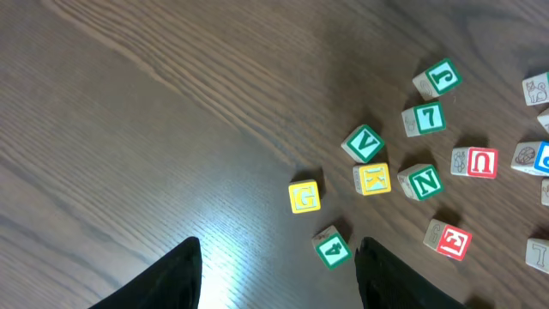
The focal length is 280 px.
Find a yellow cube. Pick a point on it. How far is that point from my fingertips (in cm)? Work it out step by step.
Where the fingertips would meet: pixel (273, 253), depth ≈ 9.5 cm
Yellow cube: pixel (304, 189), depth ≈ 29.3 cm
Forward = object depth − fingertip depth = 29.3 − 9.5 = 19.8 cm
Right of the fingertips ≈ 3.0 cm
Down from the fingertips ≈ 0.2 cm
Total distance = √(forward² + right² + down²) = √(19.8² + 3.0² + 0.2²) = 20.0 cm
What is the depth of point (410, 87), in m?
0.32
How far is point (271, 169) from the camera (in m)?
0.33
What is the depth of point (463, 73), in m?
0.32
